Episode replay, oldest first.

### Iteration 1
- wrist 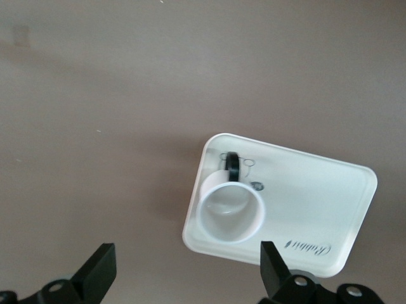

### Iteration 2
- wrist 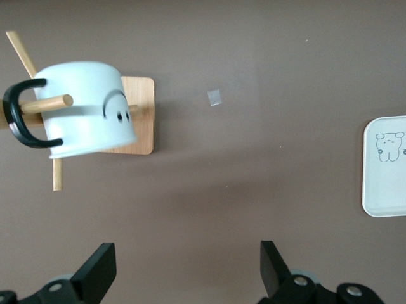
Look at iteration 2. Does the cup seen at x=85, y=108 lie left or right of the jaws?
left
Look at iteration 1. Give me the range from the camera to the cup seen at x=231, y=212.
423 millimeters
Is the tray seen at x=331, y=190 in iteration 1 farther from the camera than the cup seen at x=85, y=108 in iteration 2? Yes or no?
yes
